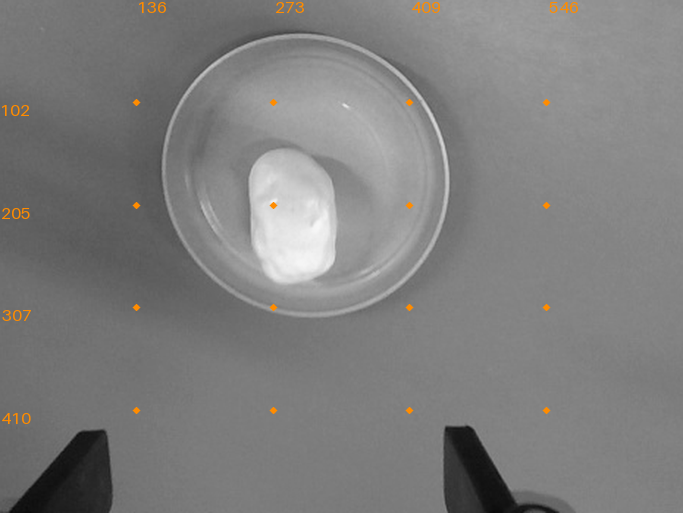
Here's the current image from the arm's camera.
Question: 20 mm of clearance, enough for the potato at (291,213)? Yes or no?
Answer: no

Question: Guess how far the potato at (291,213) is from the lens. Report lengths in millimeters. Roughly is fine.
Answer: 368

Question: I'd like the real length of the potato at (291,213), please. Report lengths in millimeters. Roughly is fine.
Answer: 90

